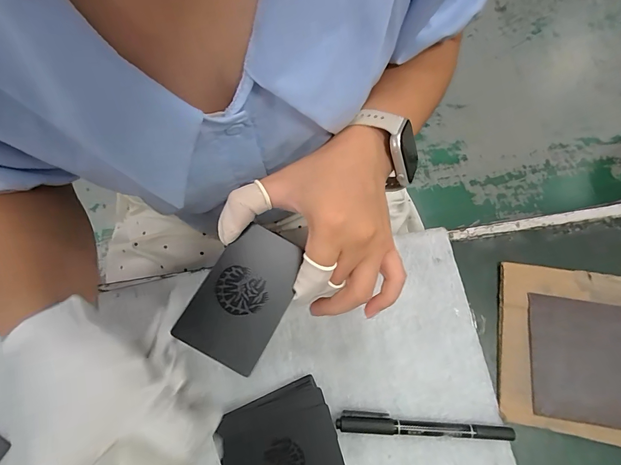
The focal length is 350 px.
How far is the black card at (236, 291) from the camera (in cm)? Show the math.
Edge pixels: (277, 233), (207, 356)
Actual span parallel to the image plane ≈ 8.9 cm
Span in pixels = √((277 − 207)² + (356 − 233)²) = 142 px
Depth = focal length × actual span / span in pixels = 350 × 8.9 / 142 = 21.9 cm
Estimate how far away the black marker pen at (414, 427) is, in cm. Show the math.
Edge pixels: (335, 420), (514, 431)
Actual span parallel to the image plane ≈ 14.4 cm
Span in pixels = √((514 − 335)² + (431 − 420)²) = 179 px
Depth = focal length × actual span / span in pixels = 350 × 14.4 / 179 = 28.2 cm
